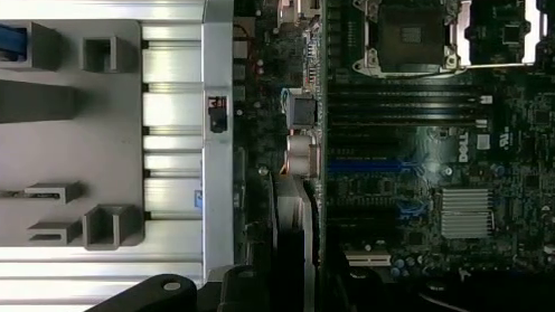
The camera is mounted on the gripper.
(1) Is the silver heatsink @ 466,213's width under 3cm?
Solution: Nope.
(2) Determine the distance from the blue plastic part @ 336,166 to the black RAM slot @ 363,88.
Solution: ~7.2cm.
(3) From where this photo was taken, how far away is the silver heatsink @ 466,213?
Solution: ~38.9cm.
